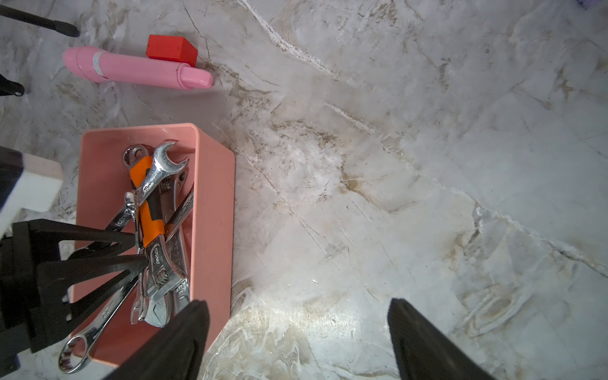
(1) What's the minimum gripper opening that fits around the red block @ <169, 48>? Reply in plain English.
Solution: Looks like 31 mm.
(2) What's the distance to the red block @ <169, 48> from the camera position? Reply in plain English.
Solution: 284 mm or so.
